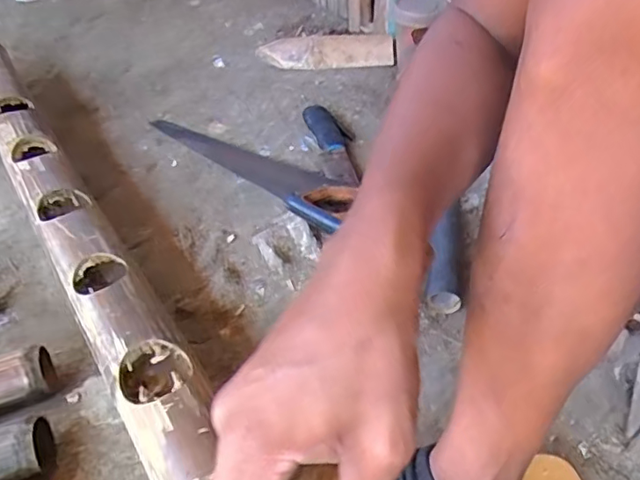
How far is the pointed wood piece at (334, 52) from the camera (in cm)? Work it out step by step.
Endpoints: (256, 55), (394, 50)
True size ≈ 29.2 cm
Size in the image = √((394 - 256)² + (55 - 50)²) = 138 px
Focal length ≈ 530 px
Distance from the camera = focal length × true size / size in the image = 530 × 29.2 / 138 = 112.1 cm
